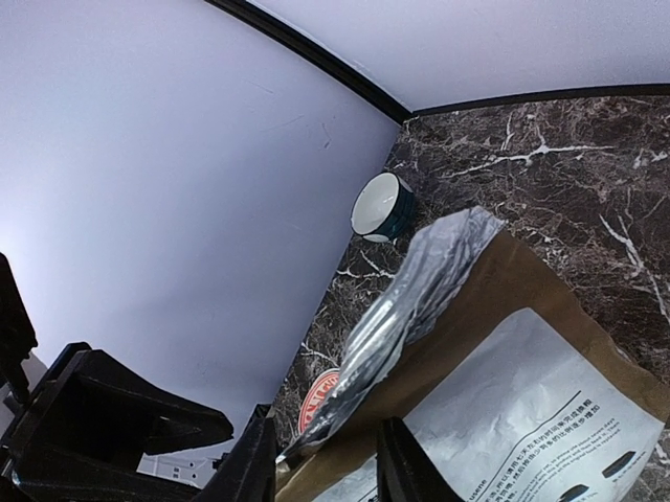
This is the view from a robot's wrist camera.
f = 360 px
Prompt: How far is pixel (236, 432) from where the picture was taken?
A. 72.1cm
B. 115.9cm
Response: A. 72.1cm

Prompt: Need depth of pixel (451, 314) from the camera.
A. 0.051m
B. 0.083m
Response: B. 0.083m

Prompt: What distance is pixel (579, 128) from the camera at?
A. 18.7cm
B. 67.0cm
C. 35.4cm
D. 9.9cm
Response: C. 35.4cm

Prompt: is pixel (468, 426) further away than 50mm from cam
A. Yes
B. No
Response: A. Yes

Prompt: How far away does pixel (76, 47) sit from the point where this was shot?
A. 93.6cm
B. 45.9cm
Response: B. 45.9cm

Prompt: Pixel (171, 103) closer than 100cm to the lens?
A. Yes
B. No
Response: A. Yes

